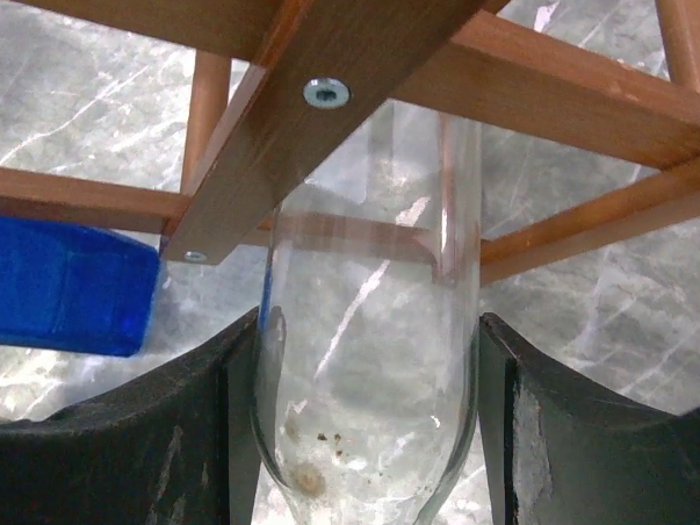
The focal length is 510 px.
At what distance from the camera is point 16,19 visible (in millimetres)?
395

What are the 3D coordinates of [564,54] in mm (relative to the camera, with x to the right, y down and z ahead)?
(40, -38, 89)

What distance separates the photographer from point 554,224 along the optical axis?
0.158 meters

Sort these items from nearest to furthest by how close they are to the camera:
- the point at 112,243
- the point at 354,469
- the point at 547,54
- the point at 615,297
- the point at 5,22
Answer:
the point at 547,54 < the point at 354,469 < the point at 615,297 < the point at 112,243 < the point at 5,22

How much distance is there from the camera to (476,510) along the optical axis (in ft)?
0.639

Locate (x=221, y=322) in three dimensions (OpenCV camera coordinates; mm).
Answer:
(-64, 30, 261)

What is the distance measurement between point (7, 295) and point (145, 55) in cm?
19.0

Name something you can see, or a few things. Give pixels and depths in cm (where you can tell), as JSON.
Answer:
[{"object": "clear wine bottle", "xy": [373, 275]}, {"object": "wine rack", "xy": [360, 31], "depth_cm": 6.6}]

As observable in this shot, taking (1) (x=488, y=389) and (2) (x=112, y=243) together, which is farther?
(2) (x=112, y=243)

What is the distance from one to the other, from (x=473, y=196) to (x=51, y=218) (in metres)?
0.130

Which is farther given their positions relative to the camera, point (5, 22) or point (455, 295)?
point (5, 22)

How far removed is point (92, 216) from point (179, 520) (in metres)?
0.115

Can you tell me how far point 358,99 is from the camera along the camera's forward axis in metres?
0.081

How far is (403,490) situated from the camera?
0.108m

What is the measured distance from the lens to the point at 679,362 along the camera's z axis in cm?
18.1

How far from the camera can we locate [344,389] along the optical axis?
110 millimetres

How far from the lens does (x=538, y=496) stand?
2.82 inches

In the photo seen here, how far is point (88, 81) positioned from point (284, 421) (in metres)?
0.323
